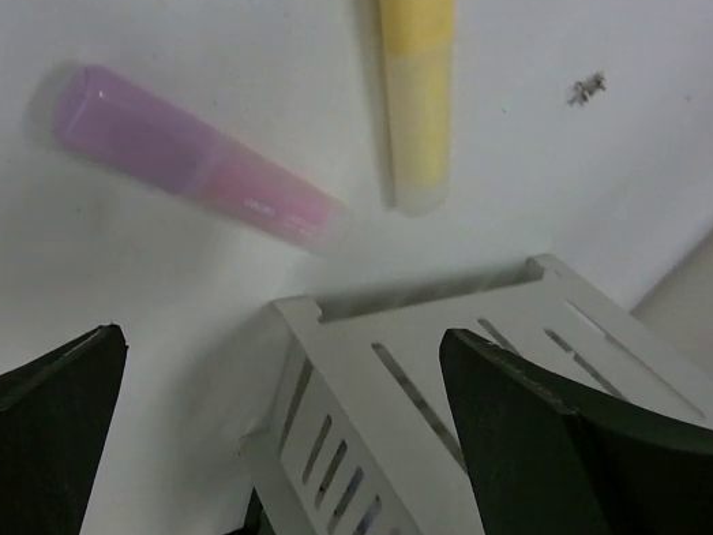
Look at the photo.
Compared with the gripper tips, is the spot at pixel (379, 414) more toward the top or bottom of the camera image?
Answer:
bottom
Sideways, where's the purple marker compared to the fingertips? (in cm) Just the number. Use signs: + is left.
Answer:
2.7
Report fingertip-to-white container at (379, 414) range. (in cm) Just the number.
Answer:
6.9
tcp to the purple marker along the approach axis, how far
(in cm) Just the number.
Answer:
4.4
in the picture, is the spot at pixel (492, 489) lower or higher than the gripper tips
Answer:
lower
